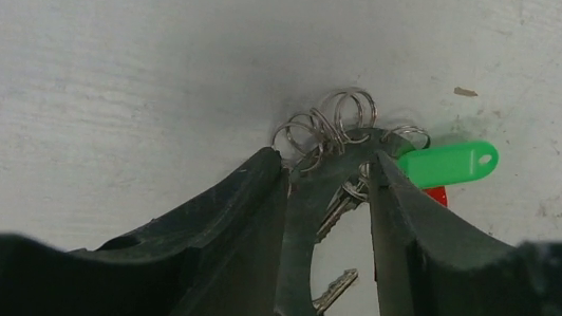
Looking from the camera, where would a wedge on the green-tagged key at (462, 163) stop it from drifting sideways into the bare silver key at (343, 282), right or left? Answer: left
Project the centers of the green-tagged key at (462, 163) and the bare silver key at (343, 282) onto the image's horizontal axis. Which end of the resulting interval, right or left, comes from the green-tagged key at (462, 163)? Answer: right
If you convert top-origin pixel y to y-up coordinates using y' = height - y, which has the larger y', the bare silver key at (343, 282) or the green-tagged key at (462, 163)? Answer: the green-tagged key
